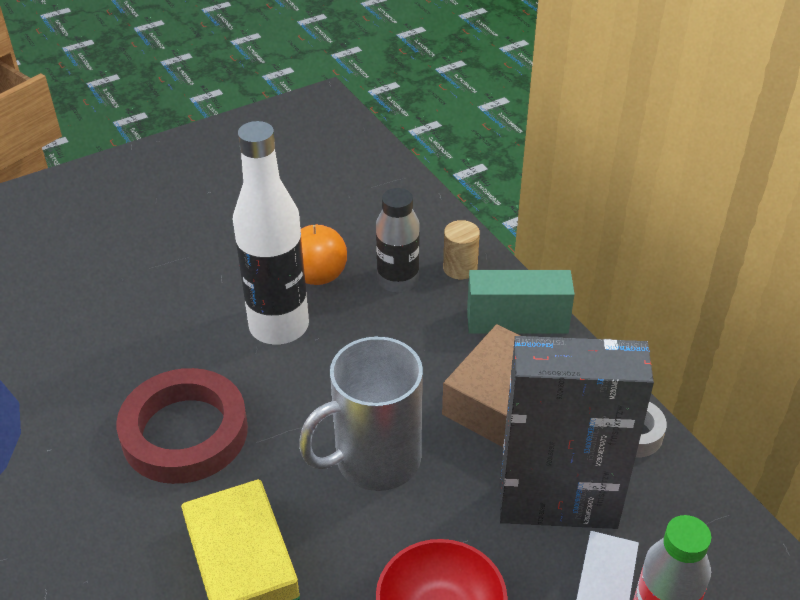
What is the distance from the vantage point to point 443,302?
3.543 feet

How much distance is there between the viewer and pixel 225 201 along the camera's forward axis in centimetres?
119.8

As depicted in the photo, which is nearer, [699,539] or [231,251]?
[699,539]

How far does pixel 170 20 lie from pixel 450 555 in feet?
7.762

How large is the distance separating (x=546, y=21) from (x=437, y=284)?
57.7 cm

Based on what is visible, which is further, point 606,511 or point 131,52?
point 131,52

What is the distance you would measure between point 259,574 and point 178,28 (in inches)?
90.94

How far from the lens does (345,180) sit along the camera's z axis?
4.018 feet

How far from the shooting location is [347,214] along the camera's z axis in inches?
46.49

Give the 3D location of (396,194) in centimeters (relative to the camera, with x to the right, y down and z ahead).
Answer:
(-0.3, -10.3, 103.5)

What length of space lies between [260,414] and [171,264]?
0.769ft

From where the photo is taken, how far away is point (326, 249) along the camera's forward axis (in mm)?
1061

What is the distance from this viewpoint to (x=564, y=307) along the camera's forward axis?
1.022m

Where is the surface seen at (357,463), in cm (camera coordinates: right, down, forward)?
(-3.6, 13.8, 89.4)

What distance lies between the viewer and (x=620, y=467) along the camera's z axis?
827 millimetres

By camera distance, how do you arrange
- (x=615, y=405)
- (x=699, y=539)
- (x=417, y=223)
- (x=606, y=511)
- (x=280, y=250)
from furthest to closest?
1. (x=417, y=223)
2. (x=280, y=250)
3. (x=606, y=511)
4. (x=615, y=405)
5. (x=699, y=539)

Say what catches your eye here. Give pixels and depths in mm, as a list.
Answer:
- mug [372, 429]: 856 mm

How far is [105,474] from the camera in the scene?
0.928m
